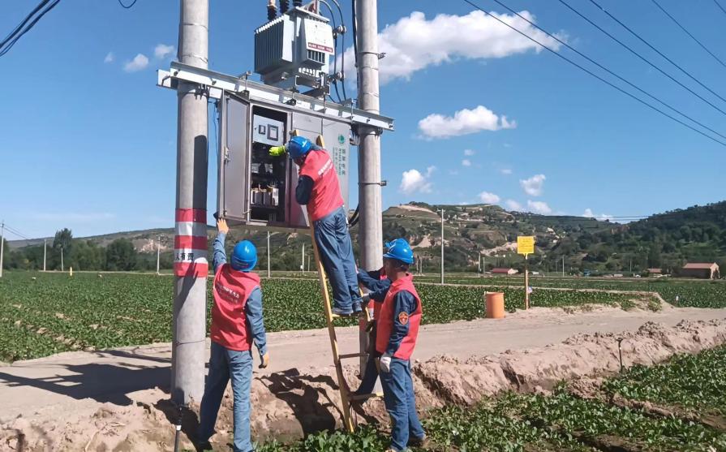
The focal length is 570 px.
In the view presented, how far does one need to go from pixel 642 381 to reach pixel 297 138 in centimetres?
763

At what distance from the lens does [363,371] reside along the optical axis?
25.1 ft

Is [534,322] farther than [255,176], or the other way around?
[534,322]

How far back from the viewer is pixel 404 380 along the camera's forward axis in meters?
6.02

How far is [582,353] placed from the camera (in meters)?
11.2

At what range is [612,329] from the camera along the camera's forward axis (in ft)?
65.7

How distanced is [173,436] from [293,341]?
9966mm

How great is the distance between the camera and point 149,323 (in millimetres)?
20234

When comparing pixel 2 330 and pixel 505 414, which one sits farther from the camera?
pixel 2 330

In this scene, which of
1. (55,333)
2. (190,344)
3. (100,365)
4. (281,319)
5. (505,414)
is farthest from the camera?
(281,319)

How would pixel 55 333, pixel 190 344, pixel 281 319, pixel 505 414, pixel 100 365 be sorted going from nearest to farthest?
1. pixel 190 344
2. pixel 505 414
3. pixel 100 365
4. pixel 55 333
5. pixel 281 319

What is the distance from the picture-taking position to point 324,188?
6.39 m

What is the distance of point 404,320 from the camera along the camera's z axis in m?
5.95

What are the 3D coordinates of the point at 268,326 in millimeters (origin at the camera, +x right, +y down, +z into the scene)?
(-3276, 3502, 19734)

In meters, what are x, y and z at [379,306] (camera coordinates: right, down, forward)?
(0.20, 0.97, 6.85)

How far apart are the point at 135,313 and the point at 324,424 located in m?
20.1

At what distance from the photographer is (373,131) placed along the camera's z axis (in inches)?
310

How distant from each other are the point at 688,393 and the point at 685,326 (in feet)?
25.9

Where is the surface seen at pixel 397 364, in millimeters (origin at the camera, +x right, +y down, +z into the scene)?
(360, 1465, 5988)

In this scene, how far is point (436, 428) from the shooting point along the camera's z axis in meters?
6.76

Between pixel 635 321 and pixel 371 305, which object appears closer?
pixel 371 305

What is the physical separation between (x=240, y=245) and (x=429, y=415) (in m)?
3.57

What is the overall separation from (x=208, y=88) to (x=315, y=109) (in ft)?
5.11
